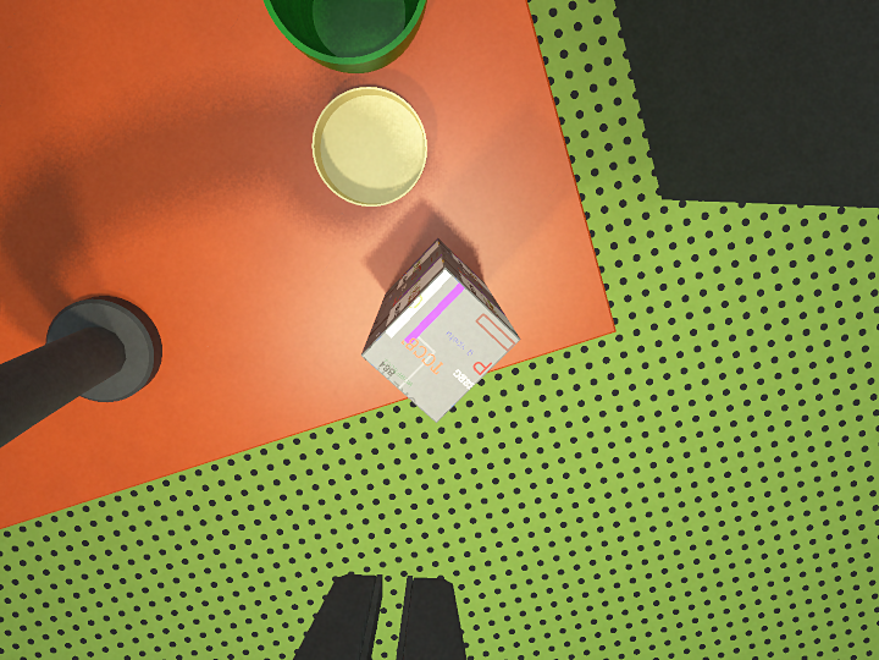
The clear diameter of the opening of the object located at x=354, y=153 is 8.5 cm.
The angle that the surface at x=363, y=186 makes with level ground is 0 degrees.
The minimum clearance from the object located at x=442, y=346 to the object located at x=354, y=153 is 4.4 cm.
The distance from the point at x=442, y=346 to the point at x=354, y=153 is 23.6 cm.
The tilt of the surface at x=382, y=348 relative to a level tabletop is 0 degrees.
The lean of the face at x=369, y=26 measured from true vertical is 90 degrees.
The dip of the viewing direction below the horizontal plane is 77 degrees.
